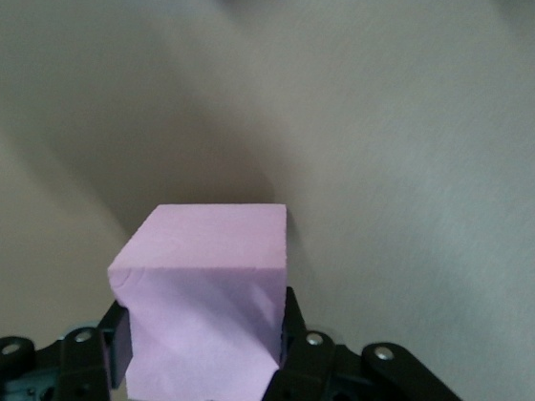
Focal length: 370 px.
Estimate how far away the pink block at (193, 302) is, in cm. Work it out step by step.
Physical size ≈ 5.7 cm
Edge pixels: (119, 302), (284, 302)
Size in pixels = 284 − 119 = 165 px
Depth = focal length × physical size ÷ size in pixels = 370 × 5.7 ÷ 165 = 12.8 cm
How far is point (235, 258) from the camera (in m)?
0.125
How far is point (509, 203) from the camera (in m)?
0.165
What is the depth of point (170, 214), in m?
0.167
